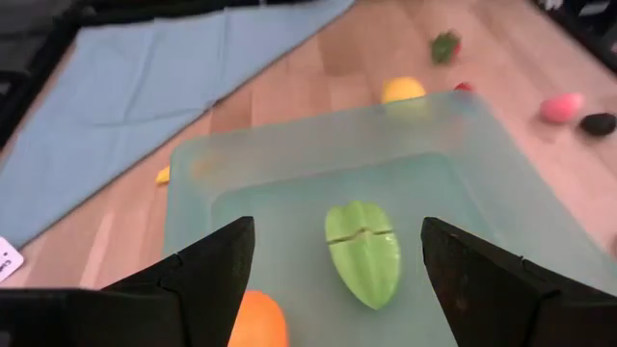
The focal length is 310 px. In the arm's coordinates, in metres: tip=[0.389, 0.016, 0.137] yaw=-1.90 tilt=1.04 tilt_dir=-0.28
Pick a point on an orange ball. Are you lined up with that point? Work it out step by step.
Orange ball: pixel (260, 329)
Where the gripper would land if lowered vertically: (342, 331)
Gap right in the image ≈ -0.048 m
Gap up in the image ≈ -0.008 m
Image right, in the arm's axes = (cos(yaw), sin(yaw)) = (cos(-1.90), sin(-1.90)) = (-0.323, -0.946)
Image up, in the arm's axes = (-sin(yaw), cos(yaw)) = (0.946, -0.323)
Move = gap right * image right + gap up * image up = -0.048 * (-0.323, -0.946) + (-0.008) * (0.946, -0.323) = (0.008, 0.048) m
Target = tip + move = (0.389, 0.016) + (0.008, 0.048) = (0.397, 0.064) m
Distance to move = sqrt(0.008^2 + 0.048^2) = 0.049 m
Lined up (within 0.02 m)? 0.049 >= 0.02, so no
